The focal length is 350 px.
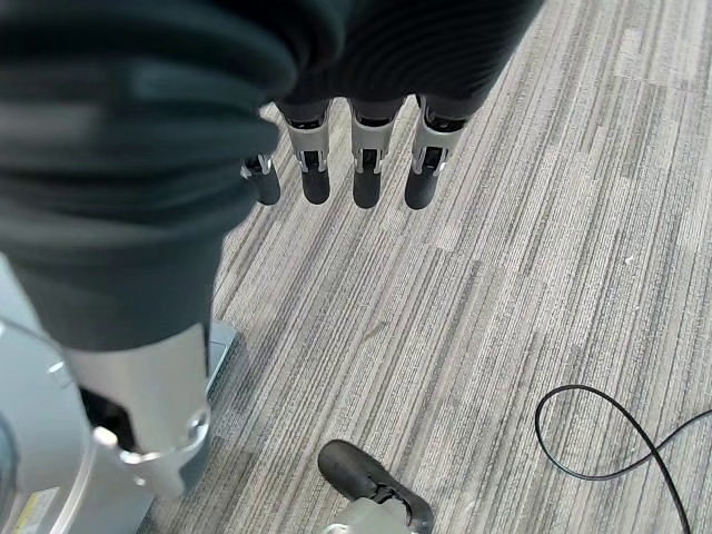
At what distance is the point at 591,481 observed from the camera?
0.490m

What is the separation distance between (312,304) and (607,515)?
52.3 centimetres

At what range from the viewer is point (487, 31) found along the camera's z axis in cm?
7.0

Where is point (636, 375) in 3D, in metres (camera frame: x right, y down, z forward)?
(0.438, 0.135, 0.514)

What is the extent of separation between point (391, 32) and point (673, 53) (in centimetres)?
92.8

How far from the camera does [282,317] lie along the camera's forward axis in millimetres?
620

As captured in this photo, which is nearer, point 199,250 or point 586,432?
point 199,250

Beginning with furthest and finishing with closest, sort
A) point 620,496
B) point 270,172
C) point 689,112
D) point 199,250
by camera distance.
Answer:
1. point 689,112
2. point 620,496
3. point 270,172
4. point 199,250

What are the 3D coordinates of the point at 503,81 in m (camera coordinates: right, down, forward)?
(0.324, -0.395, 0.690)

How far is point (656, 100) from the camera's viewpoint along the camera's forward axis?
62.5 centimetres

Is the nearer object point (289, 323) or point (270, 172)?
point (270, 172)

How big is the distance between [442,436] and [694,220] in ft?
1.753

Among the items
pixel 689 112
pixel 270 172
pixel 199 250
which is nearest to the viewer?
pixel 199 250

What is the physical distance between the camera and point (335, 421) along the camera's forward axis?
1.834 ft

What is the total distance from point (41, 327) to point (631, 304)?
697 millimetres

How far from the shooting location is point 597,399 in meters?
0.514

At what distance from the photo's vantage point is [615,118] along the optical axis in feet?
2.065

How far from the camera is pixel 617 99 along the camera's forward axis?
0.639 m

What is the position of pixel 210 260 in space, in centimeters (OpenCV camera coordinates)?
(-2.5, -0.4, 6.8)

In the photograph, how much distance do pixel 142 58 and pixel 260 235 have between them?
25.50 inches

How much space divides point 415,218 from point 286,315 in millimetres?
291

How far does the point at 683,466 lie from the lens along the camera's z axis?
47.3cm

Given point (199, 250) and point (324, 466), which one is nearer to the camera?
point (199, 250)
